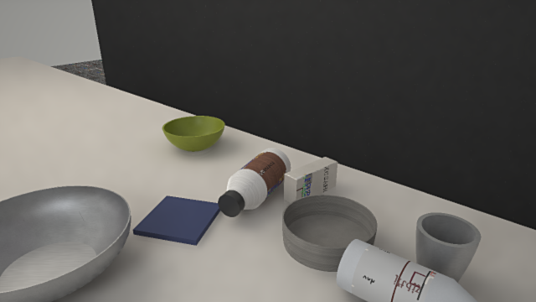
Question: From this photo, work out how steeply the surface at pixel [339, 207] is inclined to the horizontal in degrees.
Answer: about 86 deg

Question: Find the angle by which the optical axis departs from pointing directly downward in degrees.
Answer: about 66 deg

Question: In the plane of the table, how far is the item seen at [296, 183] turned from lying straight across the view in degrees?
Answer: about 41 deg

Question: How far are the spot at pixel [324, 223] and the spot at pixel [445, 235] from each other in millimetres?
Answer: about 132 mm

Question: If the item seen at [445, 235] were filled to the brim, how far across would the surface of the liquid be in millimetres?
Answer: about 46 mm

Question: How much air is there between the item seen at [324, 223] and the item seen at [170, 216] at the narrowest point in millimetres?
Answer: about 89 mm

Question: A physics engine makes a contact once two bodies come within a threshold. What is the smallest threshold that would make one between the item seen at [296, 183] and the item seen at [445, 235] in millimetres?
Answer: about 158 mm

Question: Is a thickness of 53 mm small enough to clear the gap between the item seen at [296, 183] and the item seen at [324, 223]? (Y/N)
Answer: N

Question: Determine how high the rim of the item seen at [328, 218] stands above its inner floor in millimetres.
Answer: about 27 mm

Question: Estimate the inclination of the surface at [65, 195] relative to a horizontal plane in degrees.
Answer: about 77 deg

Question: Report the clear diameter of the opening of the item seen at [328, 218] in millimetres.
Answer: about 99 mm

